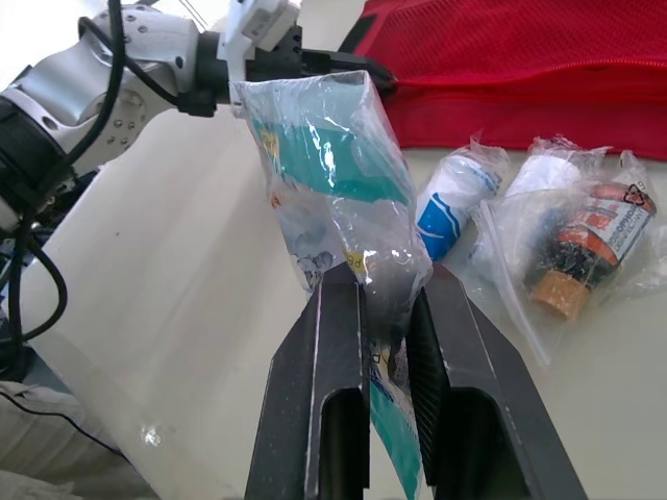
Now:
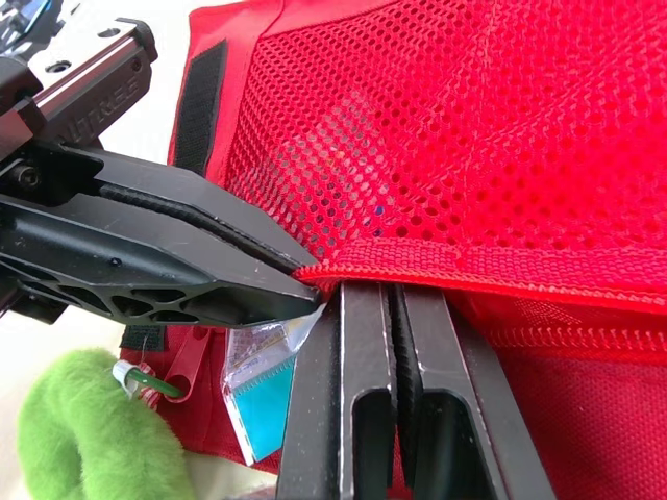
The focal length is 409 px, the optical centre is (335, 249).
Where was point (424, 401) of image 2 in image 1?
on the gripper
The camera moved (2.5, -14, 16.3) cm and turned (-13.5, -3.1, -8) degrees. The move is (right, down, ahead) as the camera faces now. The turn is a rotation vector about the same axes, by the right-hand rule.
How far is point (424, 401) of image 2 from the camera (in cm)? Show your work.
Same point in image 1: it moves with the camera, so can't triangulate
Depth ≈ 6.0 cm
